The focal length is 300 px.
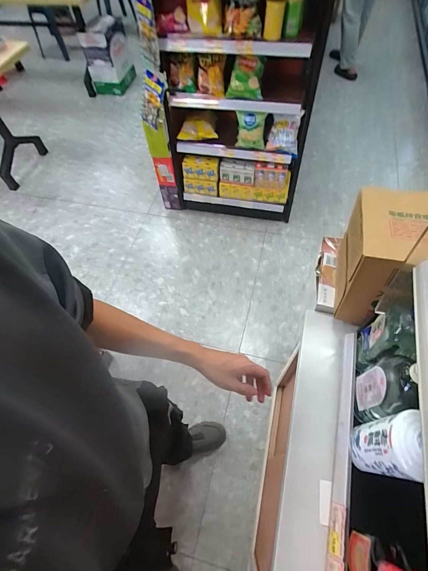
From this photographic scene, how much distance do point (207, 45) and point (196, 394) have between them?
1438 millimetres

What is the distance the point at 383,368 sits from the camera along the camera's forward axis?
0.482m

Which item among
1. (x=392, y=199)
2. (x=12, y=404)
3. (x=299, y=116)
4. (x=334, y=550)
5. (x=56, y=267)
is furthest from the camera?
(x=299, y=116)

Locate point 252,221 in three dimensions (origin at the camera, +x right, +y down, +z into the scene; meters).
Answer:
(0.253, -0.417, 1.948)

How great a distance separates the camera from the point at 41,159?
2200 millimetres

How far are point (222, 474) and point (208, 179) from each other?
1460 mm

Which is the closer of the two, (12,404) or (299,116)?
(12,404)

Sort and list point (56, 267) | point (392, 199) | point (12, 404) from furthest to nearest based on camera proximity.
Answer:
point (392, 199) → point (56, 267) → point (12, 404)

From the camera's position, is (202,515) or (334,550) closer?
(334,550)

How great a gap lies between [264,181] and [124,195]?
3.250ft

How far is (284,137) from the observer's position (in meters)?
1.481

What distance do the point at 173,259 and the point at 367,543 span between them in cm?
154.2

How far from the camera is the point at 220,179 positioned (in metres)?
1.709

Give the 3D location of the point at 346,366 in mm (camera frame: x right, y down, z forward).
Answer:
(266, 163, 602)

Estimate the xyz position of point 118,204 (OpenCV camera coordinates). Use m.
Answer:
(-0.648, -0.549, 2.034)

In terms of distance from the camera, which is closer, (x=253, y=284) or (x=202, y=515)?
(x=202, y=515)

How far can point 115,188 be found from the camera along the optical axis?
2.080 m

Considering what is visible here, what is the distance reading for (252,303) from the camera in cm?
160.0

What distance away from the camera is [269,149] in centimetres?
153.5

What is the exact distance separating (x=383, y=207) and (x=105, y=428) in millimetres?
577

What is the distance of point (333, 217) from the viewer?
6.154 feet

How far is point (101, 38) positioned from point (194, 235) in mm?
1662

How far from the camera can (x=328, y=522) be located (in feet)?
1.638
